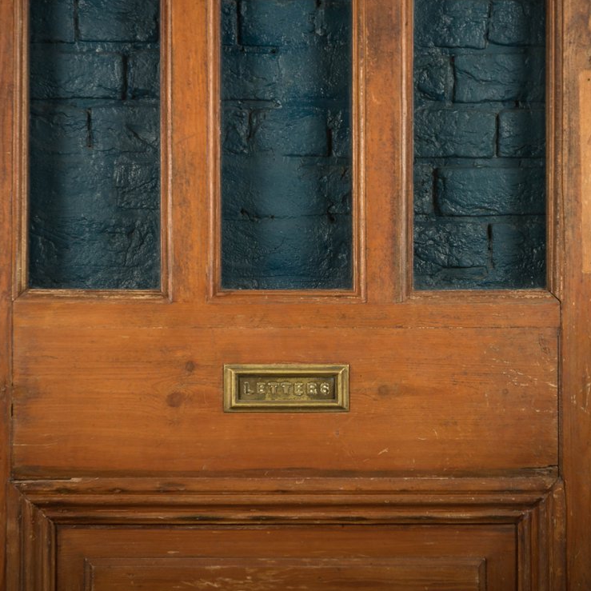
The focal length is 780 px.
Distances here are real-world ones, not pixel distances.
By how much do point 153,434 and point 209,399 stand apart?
3.5 inches

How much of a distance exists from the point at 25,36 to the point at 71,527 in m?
0.68

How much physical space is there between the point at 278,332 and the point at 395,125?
33 cm

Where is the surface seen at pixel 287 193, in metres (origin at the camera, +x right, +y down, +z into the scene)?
(-0.01, -0.15, 1.15)

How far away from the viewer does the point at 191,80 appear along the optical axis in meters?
1.05

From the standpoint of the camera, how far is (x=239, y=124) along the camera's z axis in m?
1.12

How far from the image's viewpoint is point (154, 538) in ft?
3.60

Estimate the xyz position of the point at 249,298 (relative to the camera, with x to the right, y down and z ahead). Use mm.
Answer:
(-64, 4, 1077)

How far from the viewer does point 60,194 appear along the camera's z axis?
3.62 feet

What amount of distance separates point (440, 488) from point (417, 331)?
216mm

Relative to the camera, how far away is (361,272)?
108cm

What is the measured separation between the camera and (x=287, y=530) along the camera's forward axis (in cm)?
109

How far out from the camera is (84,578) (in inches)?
43.3

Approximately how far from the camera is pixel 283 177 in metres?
1.16

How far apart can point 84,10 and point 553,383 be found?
33.9 inches

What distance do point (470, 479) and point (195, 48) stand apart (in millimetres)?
699

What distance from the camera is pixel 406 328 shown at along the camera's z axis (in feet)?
3.54

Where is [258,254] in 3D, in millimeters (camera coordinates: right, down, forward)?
(-54, -60, 1137)
